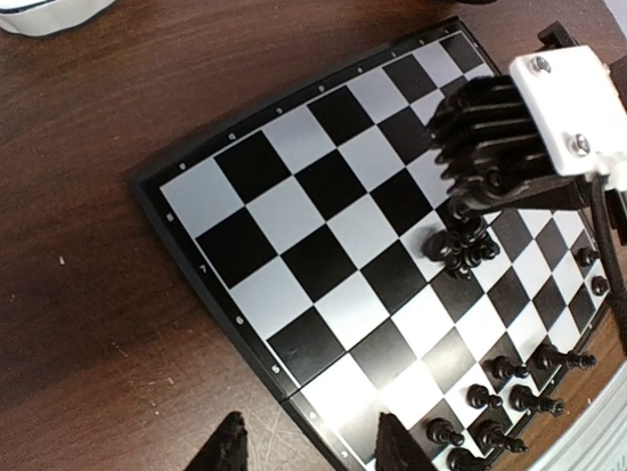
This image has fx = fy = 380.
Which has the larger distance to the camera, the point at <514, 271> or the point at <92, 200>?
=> the point at <514, 271>
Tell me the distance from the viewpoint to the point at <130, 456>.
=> 176mm
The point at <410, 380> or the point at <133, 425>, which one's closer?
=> the point at <133, 425>
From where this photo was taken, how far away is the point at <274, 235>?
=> 201mm
